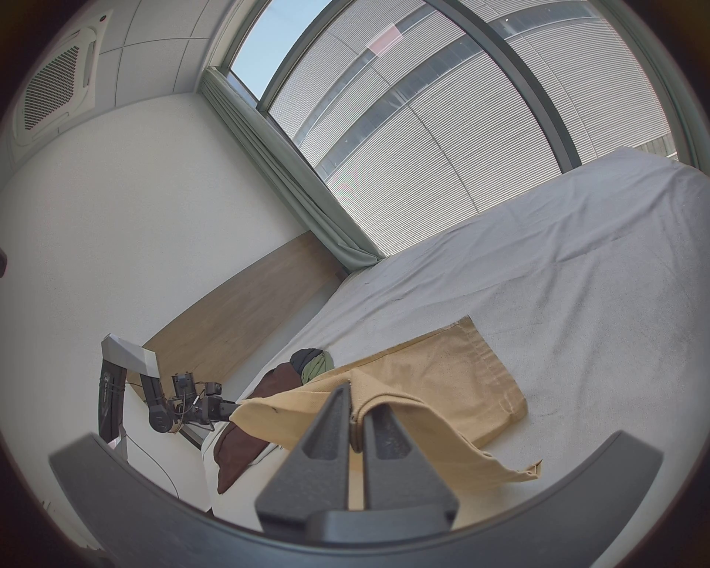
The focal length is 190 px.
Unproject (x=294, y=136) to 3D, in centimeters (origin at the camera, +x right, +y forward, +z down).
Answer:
(-48.2, 128.1, -120.8)

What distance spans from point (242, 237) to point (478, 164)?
146.4 cm

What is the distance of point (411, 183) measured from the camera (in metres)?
1.06

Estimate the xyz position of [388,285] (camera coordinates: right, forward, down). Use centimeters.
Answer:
(15.2, 82.3, 0.3)

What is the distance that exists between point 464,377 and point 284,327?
101.0cm

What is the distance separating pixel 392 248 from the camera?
132.1cm

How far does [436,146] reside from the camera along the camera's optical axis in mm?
891

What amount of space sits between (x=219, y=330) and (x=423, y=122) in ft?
5.18

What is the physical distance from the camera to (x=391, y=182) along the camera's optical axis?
1.11m

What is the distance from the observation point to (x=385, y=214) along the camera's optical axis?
1224 mm

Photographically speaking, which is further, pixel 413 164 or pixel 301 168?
pixel 301 168

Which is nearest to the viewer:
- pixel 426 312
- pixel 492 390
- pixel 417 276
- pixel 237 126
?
pixel 492 390

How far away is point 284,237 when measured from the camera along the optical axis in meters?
1.31

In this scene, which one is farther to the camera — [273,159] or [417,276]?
[273,159]

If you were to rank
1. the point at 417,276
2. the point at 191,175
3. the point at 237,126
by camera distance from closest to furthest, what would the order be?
the point at 417,276 < the point at 191,175 < the point at 237,126

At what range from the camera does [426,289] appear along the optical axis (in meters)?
0.59

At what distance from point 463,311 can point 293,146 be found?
158.4cm

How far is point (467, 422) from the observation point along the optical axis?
0.618 feet

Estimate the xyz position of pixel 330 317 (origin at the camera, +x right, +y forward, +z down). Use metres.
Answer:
(-0.111, 0.912, 0.160)

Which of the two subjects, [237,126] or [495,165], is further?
[237,126]

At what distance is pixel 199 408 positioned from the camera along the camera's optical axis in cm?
38.1

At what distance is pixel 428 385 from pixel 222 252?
1.20 meters

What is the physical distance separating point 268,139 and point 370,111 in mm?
729
